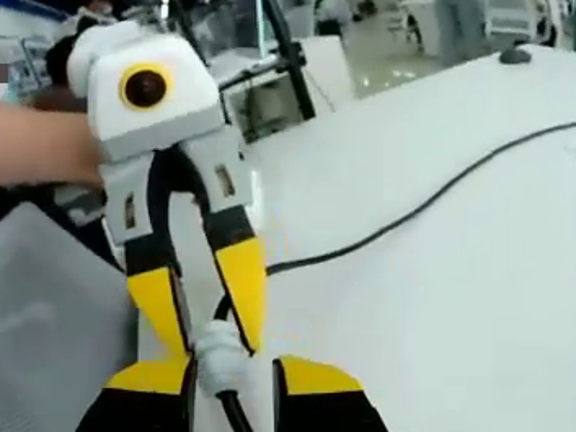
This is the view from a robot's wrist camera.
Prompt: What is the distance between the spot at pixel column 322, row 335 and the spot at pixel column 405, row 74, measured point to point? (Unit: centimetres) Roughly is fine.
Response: 364 centimetres.

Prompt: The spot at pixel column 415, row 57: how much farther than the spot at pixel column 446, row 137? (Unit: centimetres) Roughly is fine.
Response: 325 centimetres.

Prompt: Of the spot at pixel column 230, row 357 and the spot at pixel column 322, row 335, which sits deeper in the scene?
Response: The spot at pixel column 322, row 335.

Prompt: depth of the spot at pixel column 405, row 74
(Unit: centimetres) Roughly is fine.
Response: 331 centimetres.

